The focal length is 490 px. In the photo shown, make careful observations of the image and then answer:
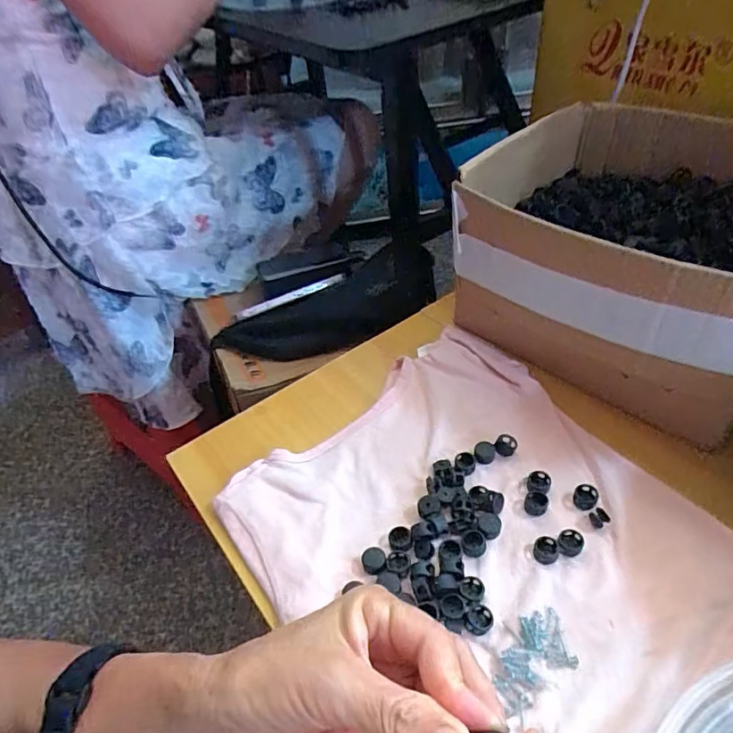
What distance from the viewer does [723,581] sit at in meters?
0.292

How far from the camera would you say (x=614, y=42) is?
1.808 ft

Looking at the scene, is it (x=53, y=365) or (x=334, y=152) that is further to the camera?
(x=53, y=365)

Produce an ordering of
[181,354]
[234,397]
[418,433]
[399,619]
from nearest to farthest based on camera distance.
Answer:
[399,619] → [418,433] → [234,397] → [181,354]

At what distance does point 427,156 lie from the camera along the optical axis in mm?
881

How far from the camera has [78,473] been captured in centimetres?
110.2

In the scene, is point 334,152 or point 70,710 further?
point 334,152

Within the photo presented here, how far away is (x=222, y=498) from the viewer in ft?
1.265

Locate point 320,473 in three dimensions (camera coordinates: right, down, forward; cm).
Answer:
(-3.6, 9.1, 39.8)

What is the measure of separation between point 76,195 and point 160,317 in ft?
0.579

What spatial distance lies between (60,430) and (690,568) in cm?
130.3

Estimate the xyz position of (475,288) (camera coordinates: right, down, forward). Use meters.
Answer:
(0.103, -0.068, 0.465)

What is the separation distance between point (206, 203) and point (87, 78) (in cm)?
16.8

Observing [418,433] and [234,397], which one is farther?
[234,397]

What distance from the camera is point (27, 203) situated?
25.69 inches

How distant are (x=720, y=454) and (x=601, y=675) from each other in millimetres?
204

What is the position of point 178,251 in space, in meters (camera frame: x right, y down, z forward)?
(-0.246, -0.144, 0.694)

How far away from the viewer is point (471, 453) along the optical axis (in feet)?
1.285

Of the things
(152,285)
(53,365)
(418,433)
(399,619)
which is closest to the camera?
(399,619)

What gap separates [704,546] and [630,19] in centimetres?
50.4

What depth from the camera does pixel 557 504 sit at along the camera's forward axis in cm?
35.3

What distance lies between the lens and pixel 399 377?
0.471m

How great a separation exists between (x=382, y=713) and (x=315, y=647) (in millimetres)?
42
